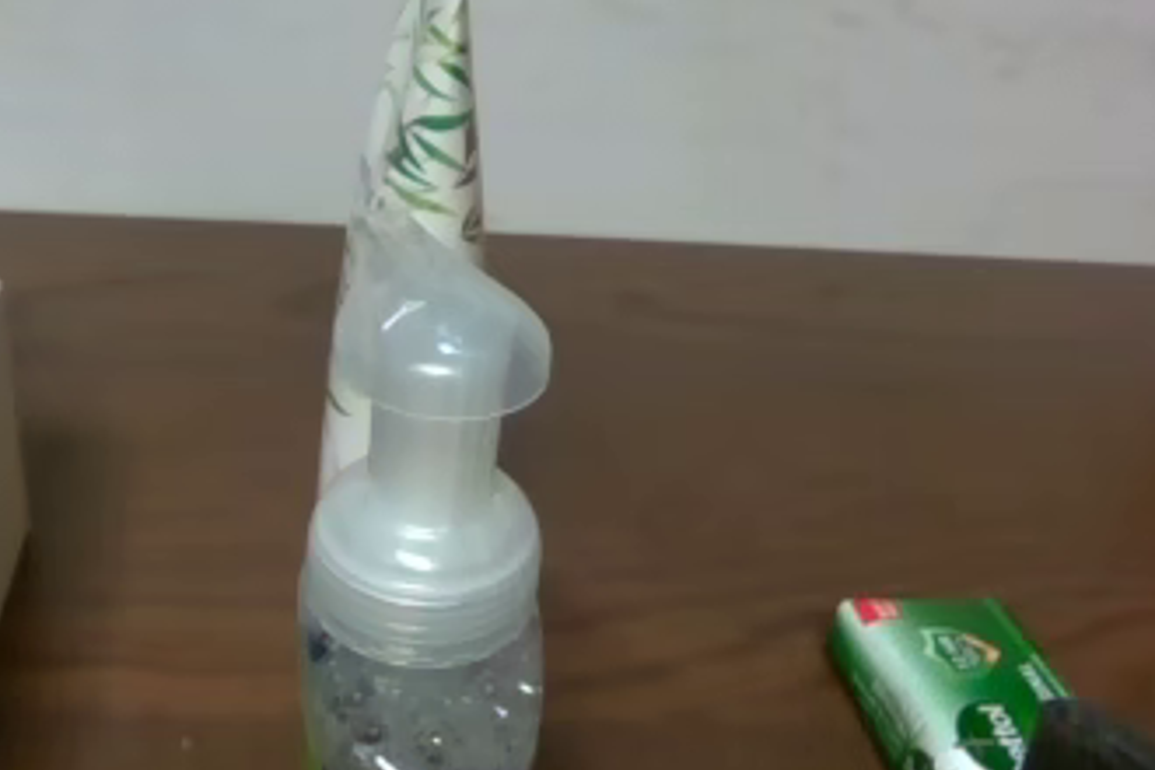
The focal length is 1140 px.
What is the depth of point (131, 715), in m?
0.317
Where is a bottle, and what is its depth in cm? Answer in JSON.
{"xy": [418, 582], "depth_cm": 18.4}
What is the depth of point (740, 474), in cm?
44.6
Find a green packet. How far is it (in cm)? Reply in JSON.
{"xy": [946, 673], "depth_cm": 31.7}
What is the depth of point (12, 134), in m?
0.574
